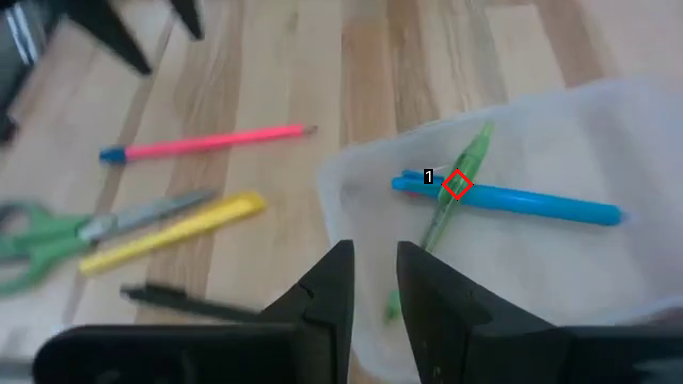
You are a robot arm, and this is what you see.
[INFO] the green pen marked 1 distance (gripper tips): 0.126 metres
